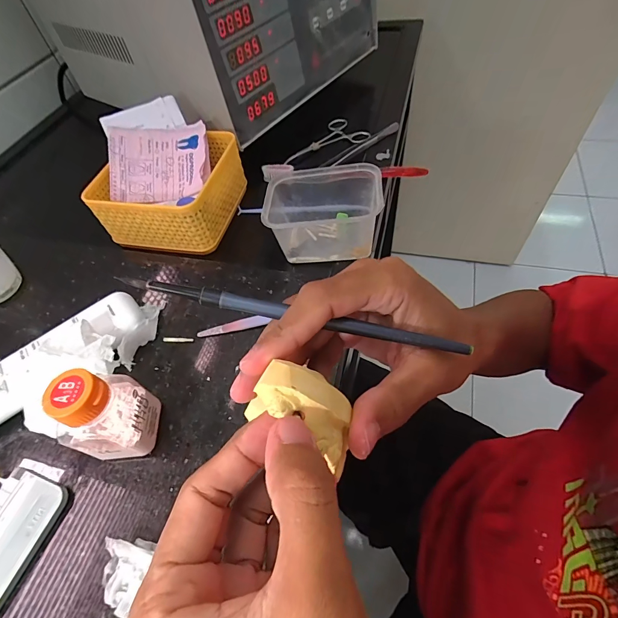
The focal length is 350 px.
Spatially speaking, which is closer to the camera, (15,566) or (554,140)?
(15,566)

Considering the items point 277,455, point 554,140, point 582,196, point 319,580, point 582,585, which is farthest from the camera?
point 582,196

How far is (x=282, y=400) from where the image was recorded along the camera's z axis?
5.06 inches

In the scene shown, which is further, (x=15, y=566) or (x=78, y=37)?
(x=78, y=37)

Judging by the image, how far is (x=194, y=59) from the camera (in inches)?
14.67

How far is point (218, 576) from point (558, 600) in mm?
294

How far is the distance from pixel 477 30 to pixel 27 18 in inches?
30.89

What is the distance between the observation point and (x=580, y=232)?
1.390 meters

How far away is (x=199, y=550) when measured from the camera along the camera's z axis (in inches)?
4.45

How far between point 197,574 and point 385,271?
136 mm

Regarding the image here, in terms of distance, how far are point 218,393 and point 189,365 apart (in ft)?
0.118

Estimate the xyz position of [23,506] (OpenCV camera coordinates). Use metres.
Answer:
(-0.182, 0.126, 0.216)

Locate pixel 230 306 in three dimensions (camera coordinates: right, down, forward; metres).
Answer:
(-0.037, -0.001, 0.162)

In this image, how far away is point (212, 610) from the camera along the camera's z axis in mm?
98

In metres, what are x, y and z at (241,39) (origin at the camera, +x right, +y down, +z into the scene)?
(-0.075, -0.295, 0.387)

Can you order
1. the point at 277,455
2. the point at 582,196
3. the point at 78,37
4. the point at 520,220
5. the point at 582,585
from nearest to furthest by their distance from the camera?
the point at 277,455
the point at 582,585
the point at 78,37
the point at 520,220
the point at 582,196

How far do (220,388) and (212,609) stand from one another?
0.167 metres

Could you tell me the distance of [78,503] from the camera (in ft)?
0.725

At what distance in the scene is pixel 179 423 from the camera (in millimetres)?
246

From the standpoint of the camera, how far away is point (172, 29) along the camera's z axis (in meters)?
0.364

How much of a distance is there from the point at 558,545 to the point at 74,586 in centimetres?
35.8

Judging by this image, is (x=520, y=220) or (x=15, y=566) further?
(x=520, y=220)

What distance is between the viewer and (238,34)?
382mm
